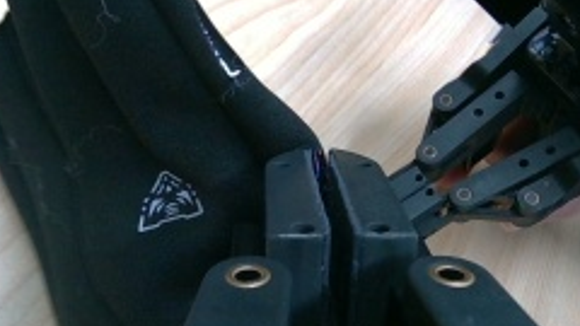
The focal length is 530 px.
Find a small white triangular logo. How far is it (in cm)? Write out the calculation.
Position in the image: (167, 201)
Edges: (157, 176), (171, 222)
Apparent size = sqrt((171 - 157)^2 + (222 - 176)^2) = 48 px
True size ≈ 1.2 cm
Distance from the camera = focal length * true size / apparent size = 530 * 1.2 / 48 = 13.2 cm
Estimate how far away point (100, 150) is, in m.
0.133
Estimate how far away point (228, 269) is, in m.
0.079
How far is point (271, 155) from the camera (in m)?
0.119
